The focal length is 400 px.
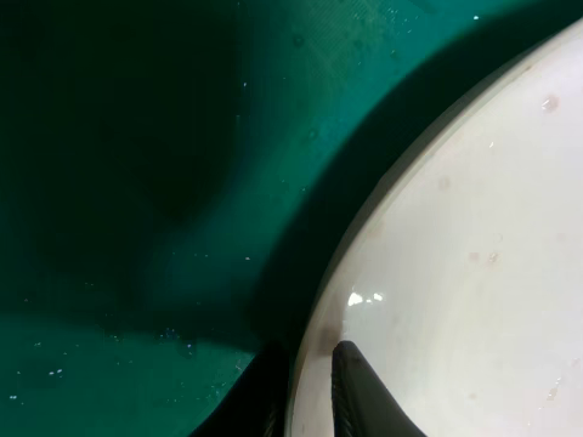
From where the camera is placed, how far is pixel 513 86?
81 mm

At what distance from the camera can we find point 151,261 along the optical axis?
86 mm

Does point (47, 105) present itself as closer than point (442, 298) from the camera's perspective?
Yes

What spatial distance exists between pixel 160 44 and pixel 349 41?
0.03 meters

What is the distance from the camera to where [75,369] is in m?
0.09

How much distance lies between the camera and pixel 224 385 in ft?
0.34

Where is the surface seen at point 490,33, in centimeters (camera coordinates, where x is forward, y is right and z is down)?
(7.7, 4.0, -3.7)

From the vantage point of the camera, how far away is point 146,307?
90 millimetres

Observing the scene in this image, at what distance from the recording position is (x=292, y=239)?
0.09 meters

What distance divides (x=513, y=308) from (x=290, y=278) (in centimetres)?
6.3

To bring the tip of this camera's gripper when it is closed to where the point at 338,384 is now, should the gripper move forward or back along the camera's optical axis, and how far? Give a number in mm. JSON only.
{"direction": "back", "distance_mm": 20}

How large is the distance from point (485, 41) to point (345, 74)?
0.098 ft

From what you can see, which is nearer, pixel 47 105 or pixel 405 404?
pixel 47 105

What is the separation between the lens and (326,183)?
85 millimetres

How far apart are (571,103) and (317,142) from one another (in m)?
0.06

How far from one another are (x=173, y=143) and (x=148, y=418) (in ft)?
0.24

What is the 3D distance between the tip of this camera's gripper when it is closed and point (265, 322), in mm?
13

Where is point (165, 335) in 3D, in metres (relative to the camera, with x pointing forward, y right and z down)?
(0.093, -0.029, 0.027)

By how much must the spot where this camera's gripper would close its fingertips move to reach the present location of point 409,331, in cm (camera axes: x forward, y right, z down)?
(0.4, 2.7, -0.5)

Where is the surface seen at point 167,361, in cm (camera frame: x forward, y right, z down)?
(9.6, -3.0, 3.5)

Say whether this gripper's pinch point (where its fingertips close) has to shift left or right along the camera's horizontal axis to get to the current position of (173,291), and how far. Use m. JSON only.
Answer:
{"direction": "left", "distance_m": 0.030}

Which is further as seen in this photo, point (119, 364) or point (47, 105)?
point (119, 364)

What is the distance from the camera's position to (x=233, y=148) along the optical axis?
0.259 ft

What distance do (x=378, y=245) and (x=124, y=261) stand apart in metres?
0.06

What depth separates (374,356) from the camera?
3.94 inches
